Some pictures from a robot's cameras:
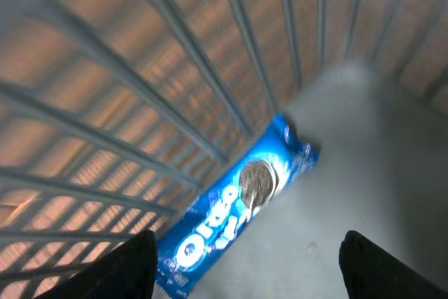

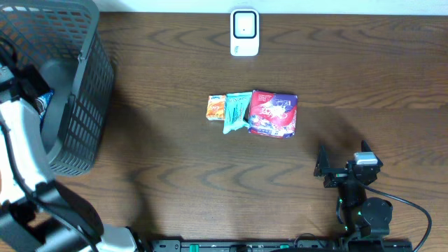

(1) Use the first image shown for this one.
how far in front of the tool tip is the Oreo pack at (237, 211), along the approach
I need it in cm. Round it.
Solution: 13 centimetres
